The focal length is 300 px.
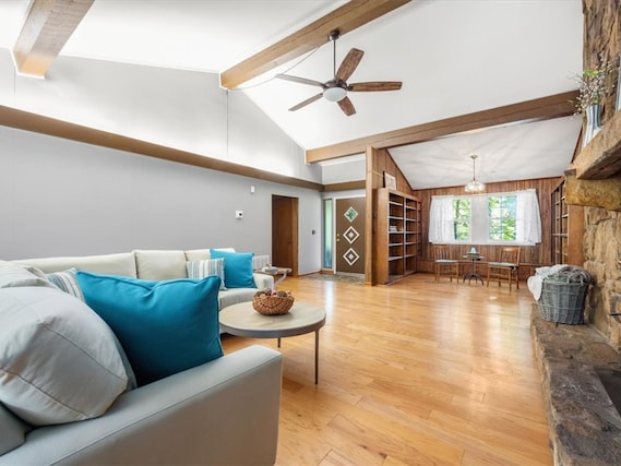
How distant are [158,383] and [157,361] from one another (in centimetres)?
9

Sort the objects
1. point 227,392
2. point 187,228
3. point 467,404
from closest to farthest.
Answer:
point 227,392, point 467,404, point 187,228

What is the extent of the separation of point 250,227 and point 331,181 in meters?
2.83

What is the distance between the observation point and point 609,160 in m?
1.72

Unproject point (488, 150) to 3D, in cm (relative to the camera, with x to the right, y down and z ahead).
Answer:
(338, -158, 590)

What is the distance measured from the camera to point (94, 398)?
686 mm

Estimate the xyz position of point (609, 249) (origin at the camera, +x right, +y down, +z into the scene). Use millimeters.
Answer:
(2100, 115, 2220)

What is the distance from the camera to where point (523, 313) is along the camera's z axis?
3.90 m

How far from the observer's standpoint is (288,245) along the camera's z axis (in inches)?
273

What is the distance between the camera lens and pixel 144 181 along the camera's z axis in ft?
12.9

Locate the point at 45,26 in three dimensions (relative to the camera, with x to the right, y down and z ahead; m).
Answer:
(-2.06, -1.60, 2.23)

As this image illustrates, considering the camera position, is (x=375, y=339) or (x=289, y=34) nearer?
(x=375, y=339)

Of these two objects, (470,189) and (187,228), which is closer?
(187,228)

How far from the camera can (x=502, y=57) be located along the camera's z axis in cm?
382

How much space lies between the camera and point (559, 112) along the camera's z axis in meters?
4.20

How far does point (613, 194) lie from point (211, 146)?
15.1ft

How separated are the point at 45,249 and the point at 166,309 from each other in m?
3.19

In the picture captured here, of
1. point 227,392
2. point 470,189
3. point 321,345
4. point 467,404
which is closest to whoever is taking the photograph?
point 227,392

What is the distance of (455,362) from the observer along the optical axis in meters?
2.44

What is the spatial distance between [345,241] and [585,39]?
5.30 metres

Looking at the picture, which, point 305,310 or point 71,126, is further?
point 71,126

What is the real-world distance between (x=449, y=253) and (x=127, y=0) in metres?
7.44

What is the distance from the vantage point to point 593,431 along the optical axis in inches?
46.6
